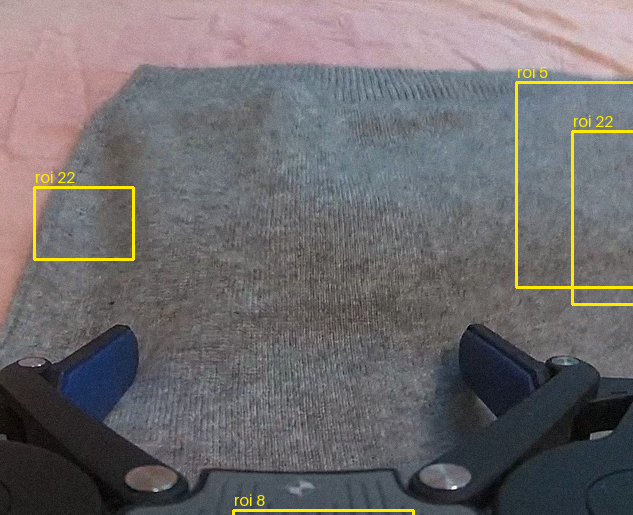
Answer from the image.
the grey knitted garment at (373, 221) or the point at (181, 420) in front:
point at (181, 420)
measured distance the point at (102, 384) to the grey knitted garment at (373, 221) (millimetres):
113
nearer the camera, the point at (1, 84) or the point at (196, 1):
point at (1, 84)
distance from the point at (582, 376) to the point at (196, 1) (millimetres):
464
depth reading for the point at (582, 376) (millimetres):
88
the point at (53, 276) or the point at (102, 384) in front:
point at (102, 384)
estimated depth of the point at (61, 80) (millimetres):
293
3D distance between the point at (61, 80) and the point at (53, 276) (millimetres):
192
